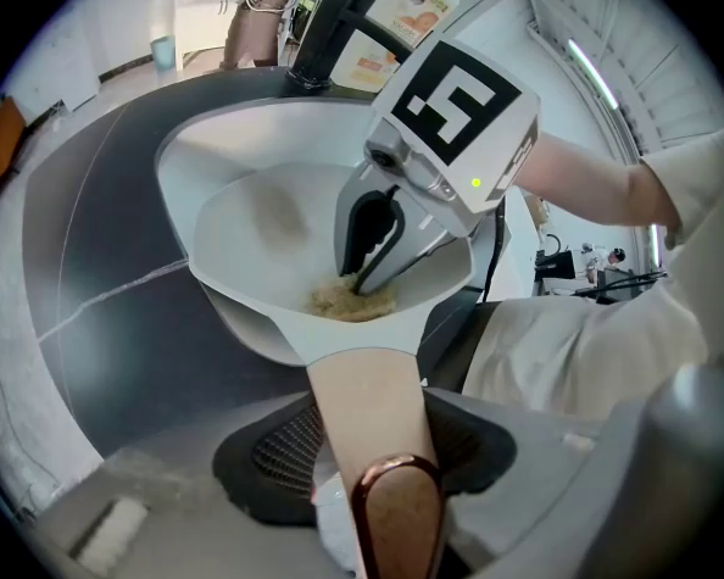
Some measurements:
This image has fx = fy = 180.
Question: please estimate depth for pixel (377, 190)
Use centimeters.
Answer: about 13.5 cm

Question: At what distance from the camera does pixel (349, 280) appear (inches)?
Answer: about 7.4 in

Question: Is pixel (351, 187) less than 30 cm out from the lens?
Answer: yes

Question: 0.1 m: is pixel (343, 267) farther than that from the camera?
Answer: yes

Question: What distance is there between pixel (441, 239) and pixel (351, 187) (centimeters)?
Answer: about 8.7 cm

